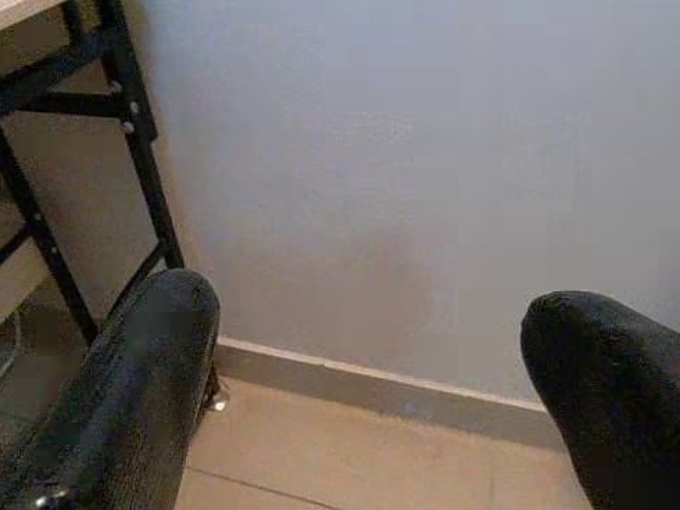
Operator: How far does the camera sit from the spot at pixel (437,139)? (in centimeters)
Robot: 60.1 cm
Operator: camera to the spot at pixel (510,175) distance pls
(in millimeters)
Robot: 603 mm
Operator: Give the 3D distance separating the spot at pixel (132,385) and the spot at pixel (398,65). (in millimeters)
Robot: 543 mm
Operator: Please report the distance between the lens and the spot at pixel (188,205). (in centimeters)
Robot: 76.8 cm
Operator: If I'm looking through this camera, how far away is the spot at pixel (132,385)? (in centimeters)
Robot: 6.5 cm
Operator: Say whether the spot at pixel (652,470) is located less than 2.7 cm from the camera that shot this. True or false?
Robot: False
